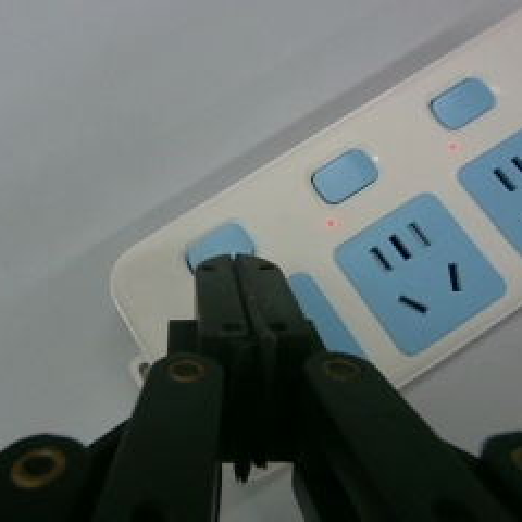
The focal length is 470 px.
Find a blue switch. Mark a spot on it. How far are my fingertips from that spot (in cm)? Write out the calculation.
Where the fingertips would meet: pixel (236, 292), depth ≈ 11.4 cm
Blue switch: pixel (466, 101), depth ≈ 13.8 cm
Ahead = object depth − fingertip depth = 13.8 − 11.4 = 2.4 cm
Right of the fingertips ≈ 7.0 cm
Down from the fingertips ≈ -5.5 cm
Total distance = √(ahead² + right² + down²) = √(2.4² + 7.0² + (-5.5)²) = 9.2 cm
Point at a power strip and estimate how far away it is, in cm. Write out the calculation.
Location: (438, 207)
Edge pixels: (339, 120), (473, 339)
Size in the image = √((473 − 339)² + (339 − 120)²) = 257 px
Actual size ≈ 7.1 cm
Depth = focal length × actual size ÷ size in the image = 470 × 7.1 ÷ 257 = 13.0 cm
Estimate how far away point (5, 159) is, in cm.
17.7
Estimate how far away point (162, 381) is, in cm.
7.0
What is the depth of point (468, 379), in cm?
14.9
